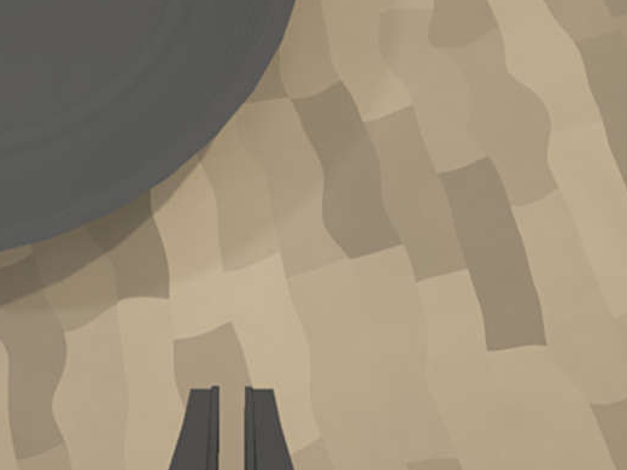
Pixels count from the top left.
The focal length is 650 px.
Is pixel [16, 88] nearer than 20 centimeters to the camera or not? -> Nope.
Give the depth of pixel [575, 446] relative to the camera. Reply in plain English. -> The camera is separated from pixel [575, 446] by 22 centimeters.
Which is nearer to us in this shot, pixel [476, 148] or pixel [593, 457]? Reply in plain English. -> Of pixel [476, 148] and pixel [593, 457], the camera is closer to pixel [593, 457].
Give me the range from the camera to pixel [435, 430]. Reply in plain English. -> The z-distance from the camera to pixel [435, 430] is 22 centimeters.
Quick one: depth of pixel [173, 259]? Reply in plain English. -> The estimated depth of pixel [173, 259] from the camera is 24 centimeters.
How far from the camera would you say pixel [36, 119] is? Reply in plain English. -> Pixel [36, 119] lies at roughly 25 centimeters from the camera.
